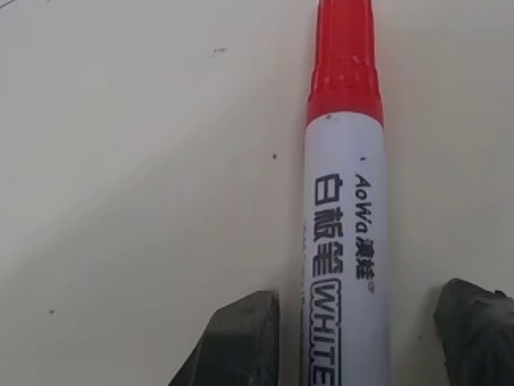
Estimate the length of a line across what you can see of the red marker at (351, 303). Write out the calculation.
True size ≈ 1.3 cm
Opposite edges: (302, 303), (387, 303)
Size in the image = 387 - 302 = 85 px
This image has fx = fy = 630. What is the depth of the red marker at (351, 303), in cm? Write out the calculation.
Distance = focal length × true size / size in the image = 630 × 1.3 / 85 = 9.6 cm
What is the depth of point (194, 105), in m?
0.124
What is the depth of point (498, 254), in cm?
10.8
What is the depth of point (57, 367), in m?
0.107
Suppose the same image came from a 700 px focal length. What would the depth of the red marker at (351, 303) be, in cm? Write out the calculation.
Distance = focal length × true size / size in the image = 700 × 1.3 / 85 = 10.7 cm
